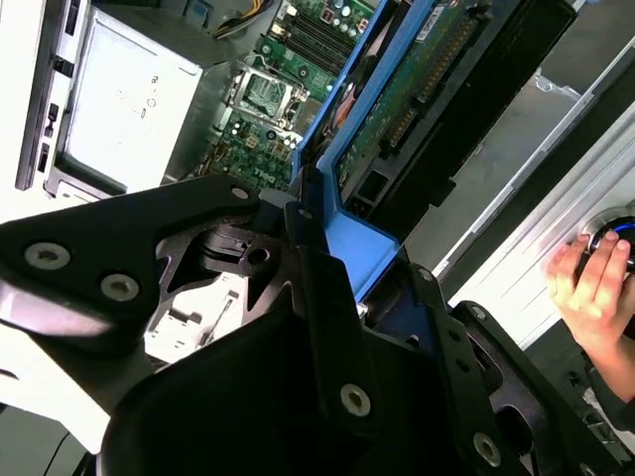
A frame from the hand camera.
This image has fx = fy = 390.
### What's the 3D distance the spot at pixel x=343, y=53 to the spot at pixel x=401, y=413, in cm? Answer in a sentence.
The segment joining the spot at pixel x=343, y=53 and the spot at pixel x=401, y=413 has a length of 37.7 centimetres.

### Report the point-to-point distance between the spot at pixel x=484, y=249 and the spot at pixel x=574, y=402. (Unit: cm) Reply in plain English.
Straight-line distance, the spot at pixel x=484, y=249 to the spot at pixel x=574, y=402: 189.9 centimetres.

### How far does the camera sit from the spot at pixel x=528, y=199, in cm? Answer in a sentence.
The distance from the camera to the spot at pixel x=528, y=199 is 28.7 centimetres.

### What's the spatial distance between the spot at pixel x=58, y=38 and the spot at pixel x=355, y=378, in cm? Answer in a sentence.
The direct distance between the spot at pixel x=58, y=38 and the spot at pixel x=355, y=378 works out to 30.7 centimetres.

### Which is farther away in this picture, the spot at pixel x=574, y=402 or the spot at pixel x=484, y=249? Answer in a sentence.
Of the spot at pixel x=574, y=402 and the spot at pixel x=484, y=249, the one with the larger depth is the spot at pixel x=574, y=402.

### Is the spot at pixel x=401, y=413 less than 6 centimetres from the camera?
no

